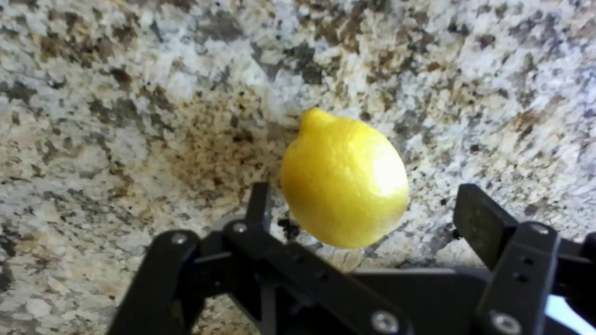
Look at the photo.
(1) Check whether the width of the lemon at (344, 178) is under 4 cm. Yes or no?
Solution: no
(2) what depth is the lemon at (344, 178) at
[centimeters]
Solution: 14.1 cm.
